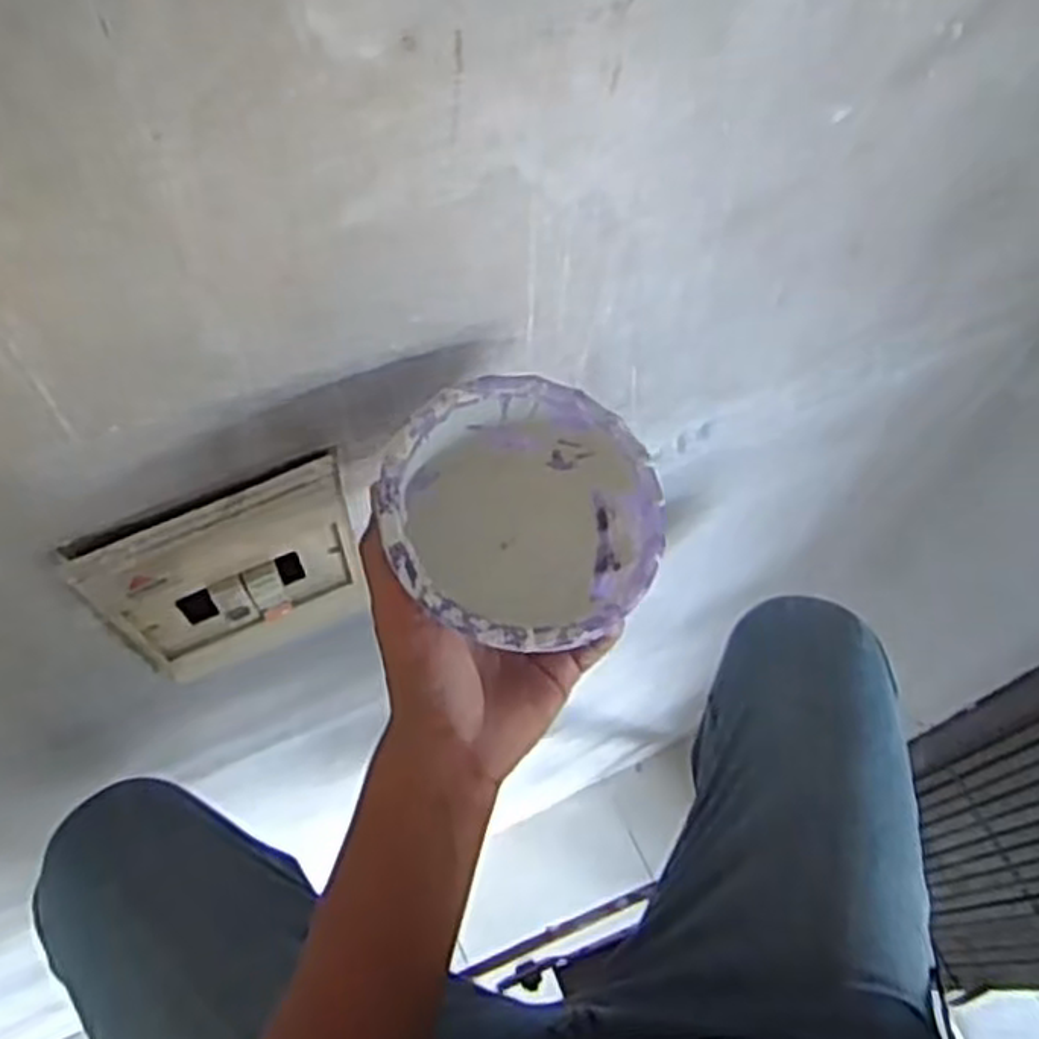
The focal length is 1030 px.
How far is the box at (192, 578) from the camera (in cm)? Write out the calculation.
Edge pixels: (67, 584), (343, 483)
Actual size ≈ 16.8 cm
Apparent size = √((343 − 67)² + (584 − 483)²) = 294 px
Depth = focal length × actual size ÷ apparent size = 1030 × 16.8 ÷ 294 = 58.9 cm
